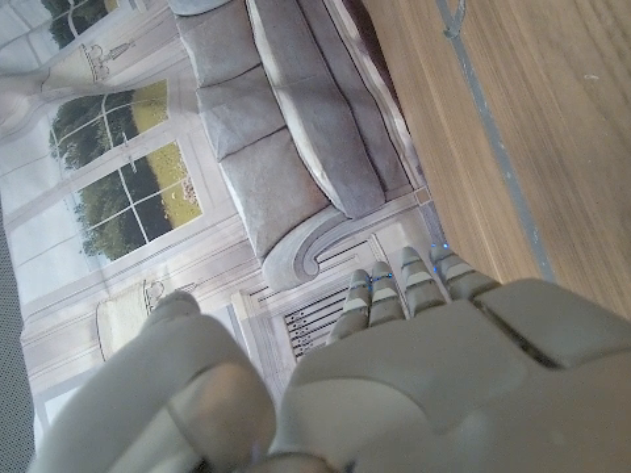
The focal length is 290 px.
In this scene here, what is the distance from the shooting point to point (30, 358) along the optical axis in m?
0.651

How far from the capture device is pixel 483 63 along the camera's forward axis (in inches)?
9.20

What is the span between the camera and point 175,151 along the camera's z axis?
2.072 feet

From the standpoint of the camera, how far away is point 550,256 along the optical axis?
0.214 m

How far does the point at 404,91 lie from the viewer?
497 mm

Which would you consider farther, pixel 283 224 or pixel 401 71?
pixel 283 224

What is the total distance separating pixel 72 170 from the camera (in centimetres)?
67.9

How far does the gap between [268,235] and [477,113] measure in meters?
0.413

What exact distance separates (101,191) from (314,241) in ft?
1.534

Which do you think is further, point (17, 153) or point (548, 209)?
point (17, 153)

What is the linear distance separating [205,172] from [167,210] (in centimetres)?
10.8

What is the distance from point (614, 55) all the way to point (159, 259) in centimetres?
68.9

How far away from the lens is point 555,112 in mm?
169

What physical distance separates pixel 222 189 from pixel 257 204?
7.7 centimetres

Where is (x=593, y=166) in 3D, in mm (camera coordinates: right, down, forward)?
(153, -36, 152)

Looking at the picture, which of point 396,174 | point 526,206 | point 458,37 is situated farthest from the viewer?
point 396,174

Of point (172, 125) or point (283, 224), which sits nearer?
point (283, 224)

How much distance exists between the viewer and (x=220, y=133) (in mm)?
615

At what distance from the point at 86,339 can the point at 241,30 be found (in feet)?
2.321

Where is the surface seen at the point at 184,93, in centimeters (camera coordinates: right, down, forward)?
(-28.7, -29.0, 68.0)

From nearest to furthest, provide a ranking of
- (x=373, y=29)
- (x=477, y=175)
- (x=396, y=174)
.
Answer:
(x=477, y=175) → (x=396, y=174) → (x=373, y=29)

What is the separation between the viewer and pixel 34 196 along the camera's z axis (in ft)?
2.298

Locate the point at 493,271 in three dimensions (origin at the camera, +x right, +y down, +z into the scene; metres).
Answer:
(0.213, 0.038, 0.333)
